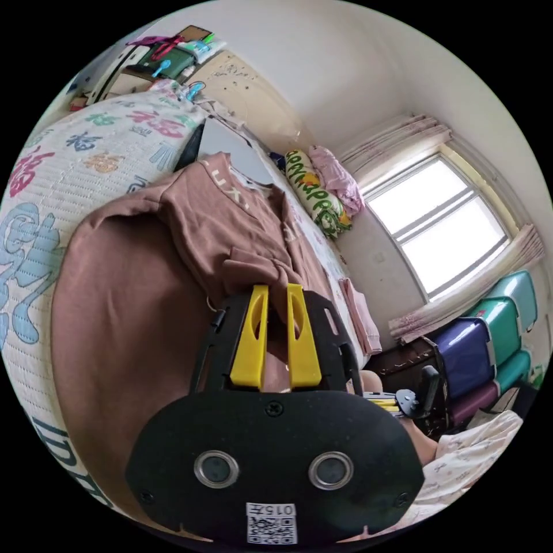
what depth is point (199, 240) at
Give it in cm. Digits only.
20.5

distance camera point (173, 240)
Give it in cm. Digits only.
18.2

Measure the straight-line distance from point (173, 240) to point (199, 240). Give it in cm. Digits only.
3.6

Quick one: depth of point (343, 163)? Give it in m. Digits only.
1.818

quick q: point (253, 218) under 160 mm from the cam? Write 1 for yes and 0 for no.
0

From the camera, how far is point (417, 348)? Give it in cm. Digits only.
86.2

